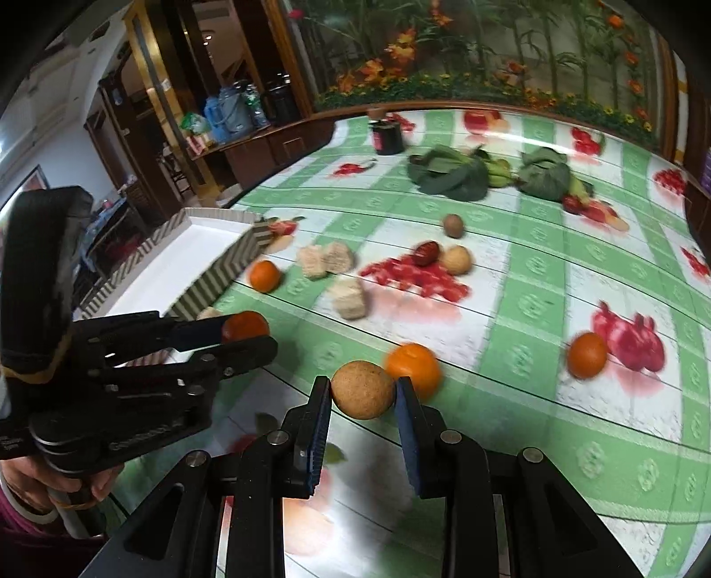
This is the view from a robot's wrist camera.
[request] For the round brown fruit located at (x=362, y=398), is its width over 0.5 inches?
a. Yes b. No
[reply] a
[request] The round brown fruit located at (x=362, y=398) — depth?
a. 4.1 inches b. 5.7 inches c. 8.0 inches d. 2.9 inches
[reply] a
